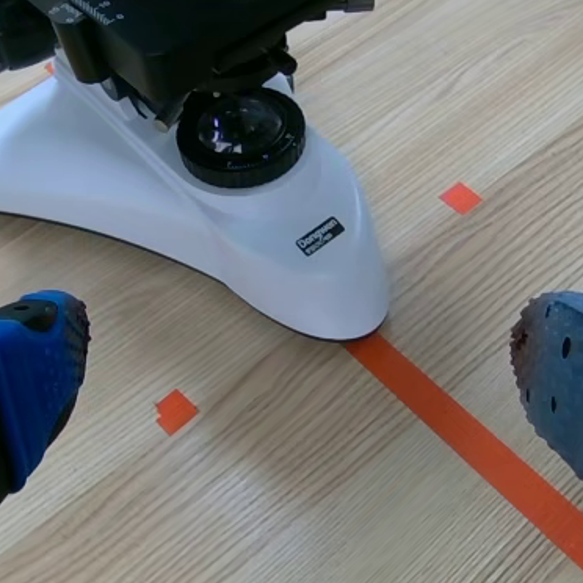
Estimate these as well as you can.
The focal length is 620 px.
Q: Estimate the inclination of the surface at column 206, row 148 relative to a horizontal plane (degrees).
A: 13 deg
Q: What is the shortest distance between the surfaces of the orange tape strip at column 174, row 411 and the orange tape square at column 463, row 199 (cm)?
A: 19.7cm
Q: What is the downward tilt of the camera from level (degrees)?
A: 55 deg
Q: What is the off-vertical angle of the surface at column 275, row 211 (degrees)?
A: 54 deg
